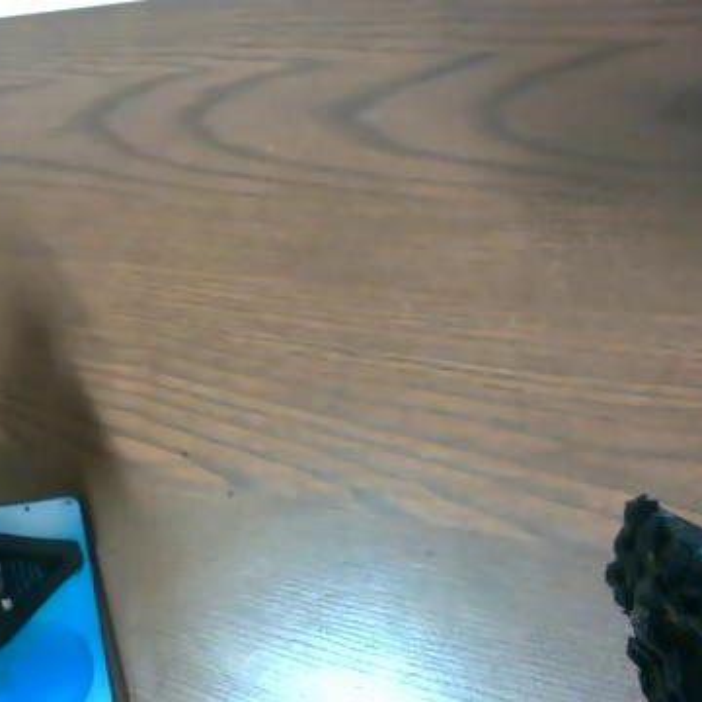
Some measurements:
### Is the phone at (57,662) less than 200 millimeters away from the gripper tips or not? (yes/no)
no

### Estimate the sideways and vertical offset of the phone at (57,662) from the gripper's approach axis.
left: 124 millimeters, down: 239 millimeters

